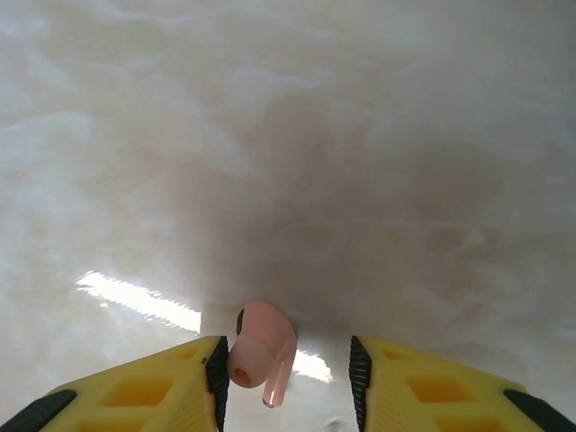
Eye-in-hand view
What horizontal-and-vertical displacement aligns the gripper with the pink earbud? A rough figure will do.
left: 7 millimeters and up: 2 millimeters

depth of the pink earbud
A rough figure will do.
about 93 millimeters

